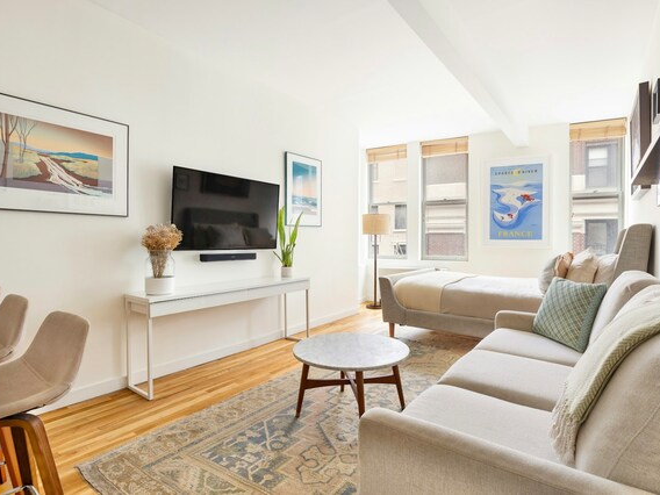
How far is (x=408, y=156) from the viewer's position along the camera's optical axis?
20.4 feet

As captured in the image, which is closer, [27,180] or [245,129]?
[27,180]

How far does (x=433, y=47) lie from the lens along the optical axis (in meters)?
2.63

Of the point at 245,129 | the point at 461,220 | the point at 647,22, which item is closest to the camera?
the point at 647,22

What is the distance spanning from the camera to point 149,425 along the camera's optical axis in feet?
7.31

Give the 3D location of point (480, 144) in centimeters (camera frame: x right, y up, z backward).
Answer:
(216, 148, -567)

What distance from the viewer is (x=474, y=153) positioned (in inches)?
225

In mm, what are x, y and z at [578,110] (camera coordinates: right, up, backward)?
(2908, 1602, -4654)

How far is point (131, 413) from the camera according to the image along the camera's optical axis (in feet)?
7.86

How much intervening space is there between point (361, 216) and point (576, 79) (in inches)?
128

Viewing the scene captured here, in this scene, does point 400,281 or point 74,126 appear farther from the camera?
point 400,281

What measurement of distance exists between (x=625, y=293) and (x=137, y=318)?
298 centimetres

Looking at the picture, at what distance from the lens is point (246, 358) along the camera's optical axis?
3483mm

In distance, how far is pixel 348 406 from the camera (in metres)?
2.47

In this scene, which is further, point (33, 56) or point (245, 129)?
point (245, 129)

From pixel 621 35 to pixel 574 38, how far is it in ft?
1.06

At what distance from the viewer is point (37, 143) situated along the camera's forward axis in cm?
234

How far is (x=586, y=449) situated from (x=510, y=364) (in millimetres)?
1037

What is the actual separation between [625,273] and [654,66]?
4.99 feet

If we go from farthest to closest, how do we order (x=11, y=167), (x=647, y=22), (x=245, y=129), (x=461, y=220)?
1. (x=461, y=220)
2. (x=245, y=129)
3. (x=647, y=22)
4. (x=11, y=167)

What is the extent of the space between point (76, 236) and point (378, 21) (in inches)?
97.7

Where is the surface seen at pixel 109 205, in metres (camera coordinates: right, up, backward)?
(-1.51, 0.29, -2.68)

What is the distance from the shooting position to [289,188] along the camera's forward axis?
167 inches
